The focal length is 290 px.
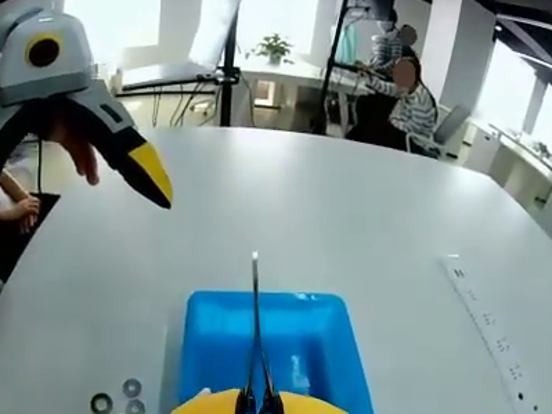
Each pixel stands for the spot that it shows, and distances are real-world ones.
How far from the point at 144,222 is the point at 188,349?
225mm

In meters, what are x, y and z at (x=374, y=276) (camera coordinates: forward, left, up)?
(0.327, -0.118, -0.079)

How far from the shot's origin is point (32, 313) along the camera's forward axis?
0.20 metres

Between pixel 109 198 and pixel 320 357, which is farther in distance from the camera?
pixel 109 198

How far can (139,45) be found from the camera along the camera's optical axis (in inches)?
129.46

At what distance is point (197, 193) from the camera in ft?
1.38

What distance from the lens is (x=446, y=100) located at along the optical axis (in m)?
3.35

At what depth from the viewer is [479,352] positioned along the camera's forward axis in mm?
244

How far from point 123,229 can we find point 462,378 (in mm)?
427

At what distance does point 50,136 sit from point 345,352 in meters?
0.31

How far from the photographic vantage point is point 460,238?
1.444 feet

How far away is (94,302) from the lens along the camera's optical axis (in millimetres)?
233

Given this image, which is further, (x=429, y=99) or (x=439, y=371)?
(x=429, y=99)

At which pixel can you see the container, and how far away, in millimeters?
[317, 338], 232 millimeters

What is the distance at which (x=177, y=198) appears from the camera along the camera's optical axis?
15.88 inches

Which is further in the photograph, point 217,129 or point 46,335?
point 217,129

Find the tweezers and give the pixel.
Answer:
(256,309)

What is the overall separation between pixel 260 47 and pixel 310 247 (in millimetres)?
3016

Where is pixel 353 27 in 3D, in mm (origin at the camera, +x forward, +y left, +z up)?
(1512, -475, 1128)
